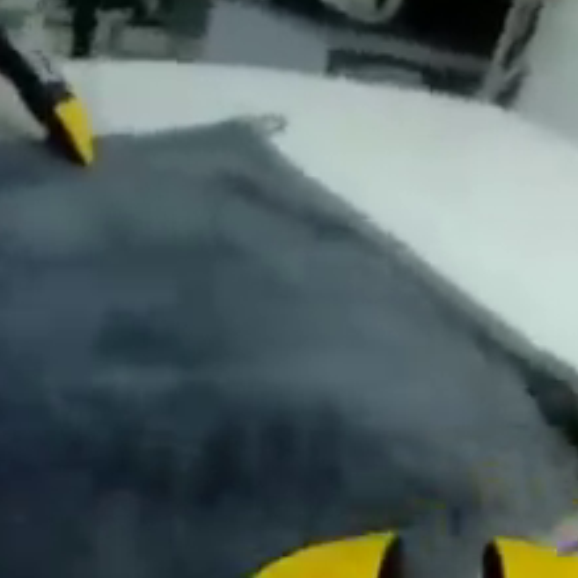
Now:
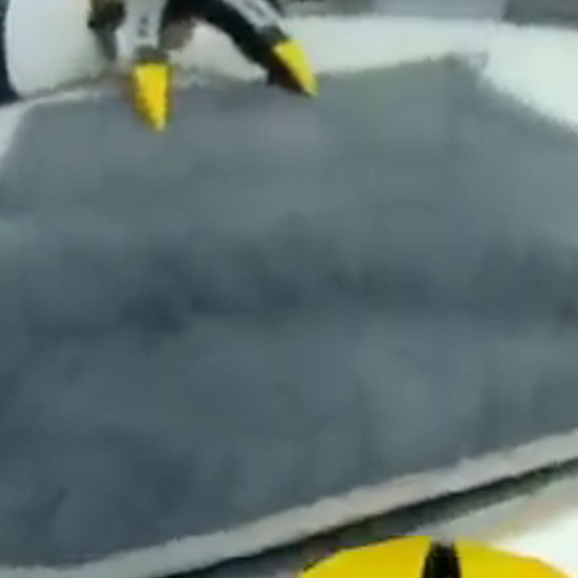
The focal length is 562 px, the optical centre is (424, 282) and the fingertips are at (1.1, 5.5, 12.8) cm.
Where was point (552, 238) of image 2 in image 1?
[310, 374]
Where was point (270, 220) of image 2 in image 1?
[9, 335]
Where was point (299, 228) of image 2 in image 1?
[35, 347]
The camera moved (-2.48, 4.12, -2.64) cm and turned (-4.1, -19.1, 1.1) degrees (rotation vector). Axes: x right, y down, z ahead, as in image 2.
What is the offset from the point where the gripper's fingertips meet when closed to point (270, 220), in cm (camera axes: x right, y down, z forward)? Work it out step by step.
Match in image 1: (9, 335)
Lens distortion: too large to triangulate
Depth ≈ 21.6 cm
Right of the camera ≈ -6.1 cm
Down from the camera ≈ -2.5 cm
Offset = (right, down, depth) − fingertips = (-6.1, -2.5, 21.6) − (1.1, 5.5, 12.8) = (-7.2, -8.0, 8.8) cm
Between the fingers? no
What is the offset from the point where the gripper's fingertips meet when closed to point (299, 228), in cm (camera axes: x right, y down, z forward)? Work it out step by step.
Match in image 1: (35, 347)
Lens distortion: too large to triangulate
Depth ≈ 21.3 cm
Right of the camera = (x − centre x) × depth ÷ focal length = (299 − 424) × 21.3 ÷ 562 = -4.7 cm
Down from the camera = (y − centre y) × depth ÷ focal length = (228 − 282) × 21.3 ÷ 562 = -2.0 cm
Offset = (right, down, depth) − fingertips = (-4.7, -2.0, 21.3) − (1.1, 5.5, 12.8) = (-5.8, -7.5, 8.5) cm
Between the fingers? no
